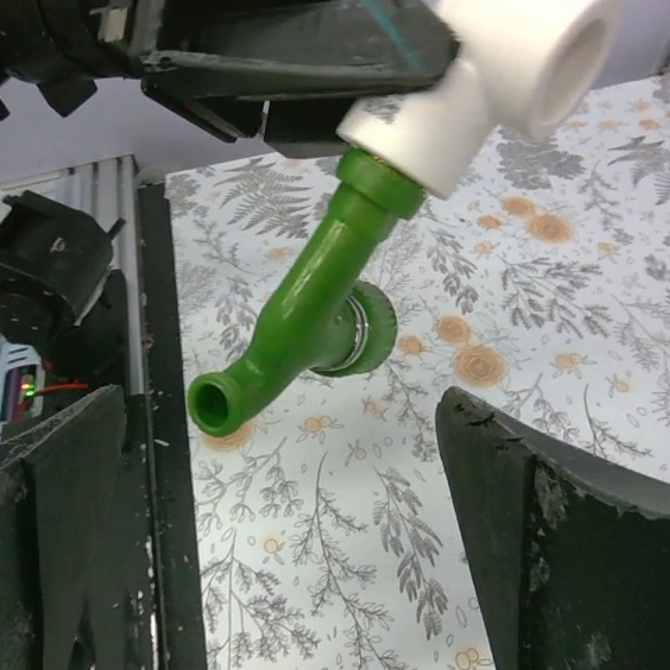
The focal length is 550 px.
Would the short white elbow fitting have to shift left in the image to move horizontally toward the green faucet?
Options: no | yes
yes
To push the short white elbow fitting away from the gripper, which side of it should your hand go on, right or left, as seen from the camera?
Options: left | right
left
